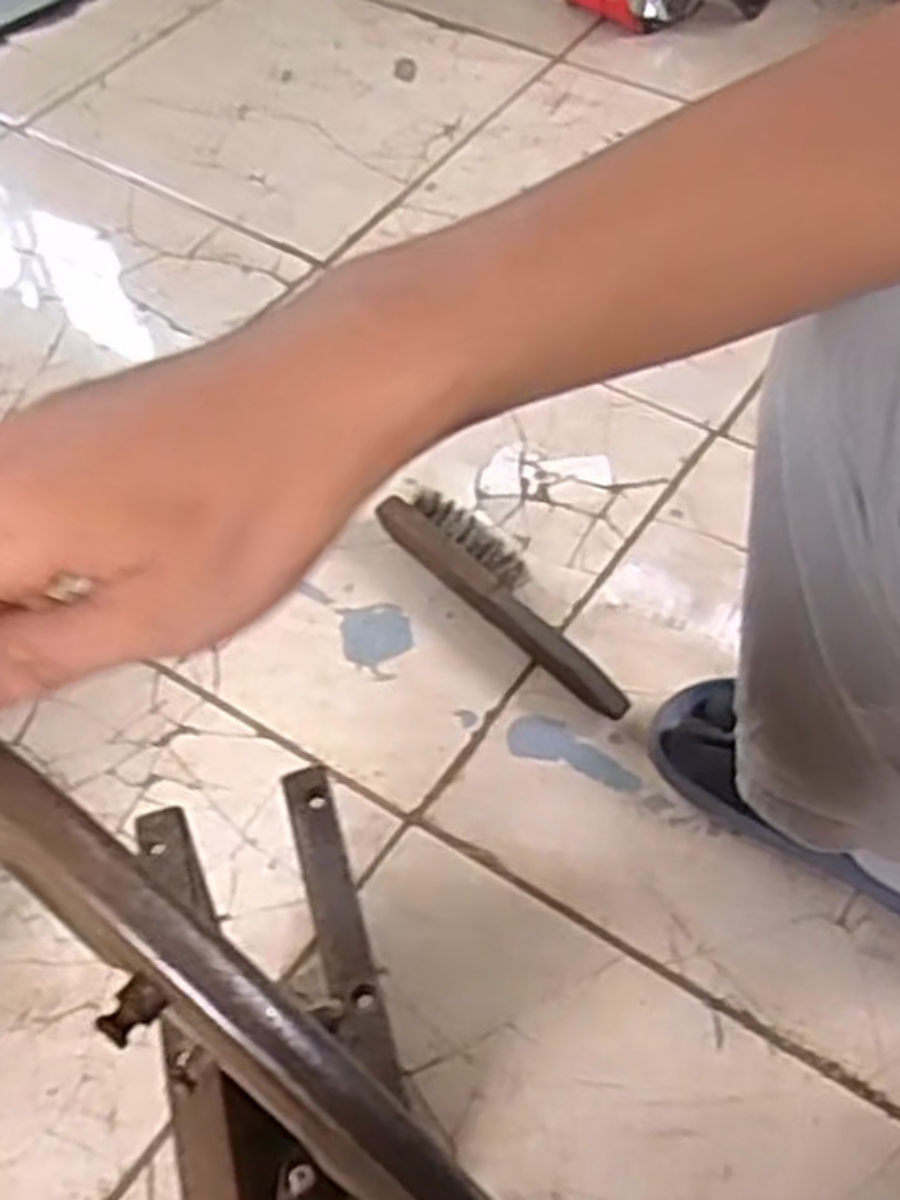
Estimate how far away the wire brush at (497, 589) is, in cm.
84.5
